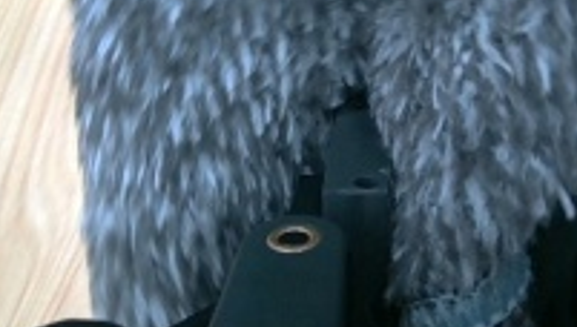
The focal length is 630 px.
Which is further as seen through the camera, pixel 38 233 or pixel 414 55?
pixel 38 233

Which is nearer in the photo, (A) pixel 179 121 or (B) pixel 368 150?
(B) pixel 368 150

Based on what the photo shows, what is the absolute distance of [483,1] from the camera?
3.39 inches

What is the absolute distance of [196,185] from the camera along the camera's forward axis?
10.9cm

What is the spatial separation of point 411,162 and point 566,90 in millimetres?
24

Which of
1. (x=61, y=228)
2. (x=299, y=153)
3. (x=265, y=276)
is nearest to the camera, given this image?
(x=265, y=276)

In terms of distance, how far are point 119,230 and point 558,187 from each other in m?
0.08

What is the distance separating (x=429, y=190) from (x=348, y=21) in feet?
0.11

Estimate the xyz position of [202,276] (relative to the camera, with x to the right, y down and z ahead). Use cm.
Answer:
(-1.4, 1.9, 10.8)

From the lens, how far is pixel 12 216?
19.3 centimetres

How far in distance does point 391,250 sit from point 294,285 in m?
0.02

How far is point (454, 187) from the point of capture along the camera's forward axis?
8.3 centimetres

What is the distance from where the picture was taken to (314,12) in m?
0.10

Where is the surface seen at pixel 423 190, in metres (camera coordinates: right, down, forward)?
(0.019, 0.004, 0.084)

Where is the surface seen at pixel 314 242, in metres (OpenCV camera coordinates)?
(0.004, 0.010, 0.078)

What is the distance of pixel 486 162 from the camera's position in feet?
0.27

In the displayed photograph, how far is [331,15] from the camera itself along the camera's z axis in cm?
10.1

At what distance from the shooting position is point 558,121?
0.269 ft

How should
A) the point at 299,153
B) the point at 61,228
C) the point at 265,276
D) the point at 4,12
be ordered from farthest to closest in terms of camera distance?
1. the point at 4,12
2. the point at 61,228
3. the point at 299,153
4. the point at 265,276

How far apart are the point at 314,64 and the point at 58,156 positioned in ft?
0.39

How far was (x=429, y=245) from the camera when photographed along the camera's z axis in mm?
83

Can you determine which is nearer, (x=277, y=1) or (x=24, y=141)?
(x=277, y=1)
